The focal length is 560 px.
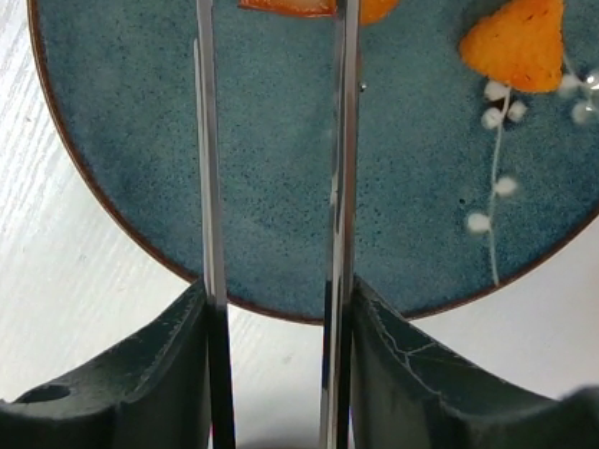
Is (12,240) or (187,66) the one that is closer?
(187,66)

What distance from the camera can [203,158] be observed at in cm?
19.8

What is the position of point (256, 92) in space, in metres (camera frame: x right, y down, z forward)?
(-0.015, -0.047, 0.197)

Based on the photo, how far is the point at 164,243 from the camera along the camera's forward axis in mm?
198

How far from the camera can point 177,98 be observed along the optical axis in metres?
0.193

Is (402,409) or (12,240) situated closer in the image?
(402,409)

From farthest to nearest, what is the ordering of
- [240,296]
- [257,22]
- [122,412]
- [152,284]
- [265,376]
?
[265,376] > [152,284] > [240,296] > [257,22] > [122,412]

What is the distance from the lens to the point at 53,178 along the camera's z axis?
0.211 m

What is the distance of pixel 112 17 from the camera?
0.177 meters

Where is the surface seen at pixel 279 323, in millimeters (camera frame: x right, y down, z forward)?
(-9, 43, 245)

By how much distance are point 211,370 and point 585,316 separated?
8.12 inches

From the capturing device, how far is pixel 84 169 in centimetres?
18.2

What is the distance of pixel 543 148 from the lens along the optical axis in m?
0.209

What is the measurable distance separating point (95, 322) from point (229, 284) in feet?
0.229

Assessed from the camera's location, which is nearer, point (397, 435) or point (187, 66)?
point (397, 435)

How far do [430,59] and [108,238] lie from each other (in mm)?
141

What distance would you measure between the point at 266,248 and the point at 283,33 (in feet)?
0.255

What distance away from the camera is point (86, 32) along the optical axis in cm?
17.4

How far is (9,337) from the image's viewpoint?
9.28 inches

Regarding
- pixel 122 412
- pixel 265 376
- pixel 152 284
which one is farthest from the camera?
pixel 265 376

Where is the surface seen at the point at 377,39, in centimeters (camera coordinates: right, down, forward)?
(2.7, -6.4, 19.4)

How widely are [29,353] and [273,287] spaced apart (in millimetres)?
116

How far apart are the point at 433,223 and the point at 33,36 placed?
0.498 ft
